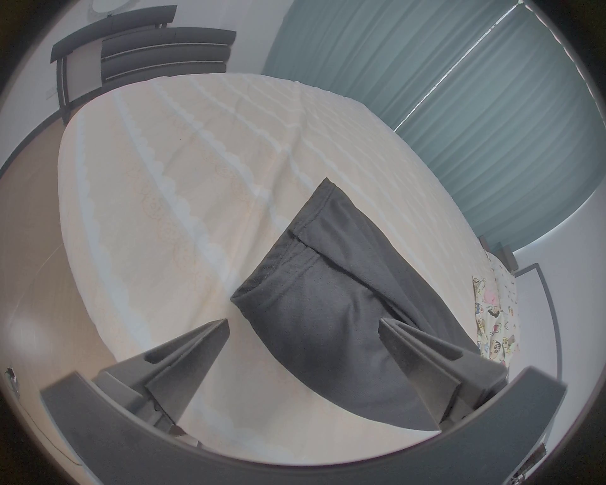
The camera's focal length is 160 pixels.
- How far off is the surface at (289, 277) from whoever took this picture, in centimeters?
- 13.0cm, roughly.
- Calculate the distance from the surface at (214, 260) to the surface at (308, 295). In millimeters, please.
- ~78mm
